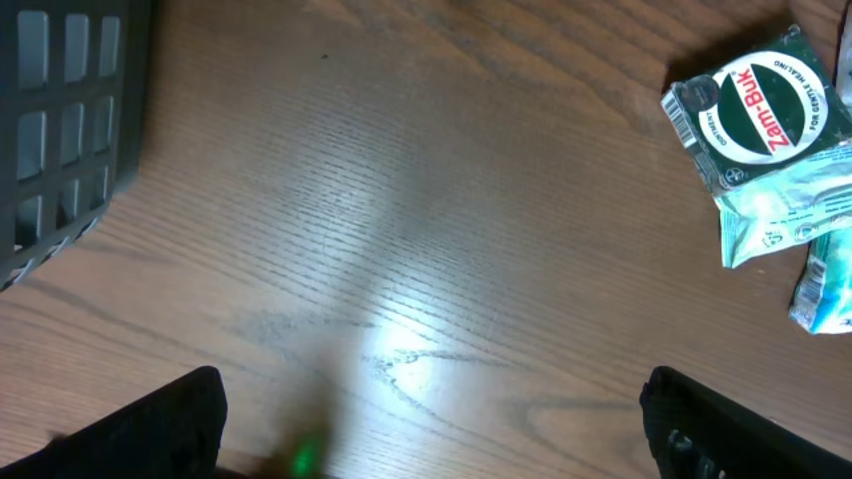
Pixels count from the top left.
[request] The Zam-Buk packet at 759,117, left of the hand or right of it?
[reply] right
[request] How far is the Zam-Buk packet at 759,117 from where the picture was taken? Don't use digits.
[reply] twenty-two centimetres
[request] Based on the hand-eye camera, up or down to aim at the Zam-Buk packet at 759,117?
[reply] up
